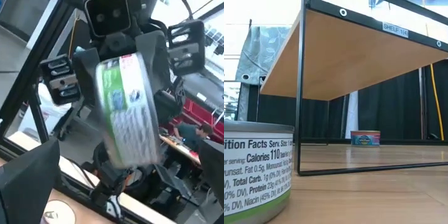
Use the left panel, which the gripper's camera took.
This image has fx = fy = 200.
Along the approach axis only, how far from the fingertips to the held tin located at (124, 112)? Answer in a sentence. The forward distance from the fingertips along the gripper's axis to the held tin located at (124, 112) is 19 mm.
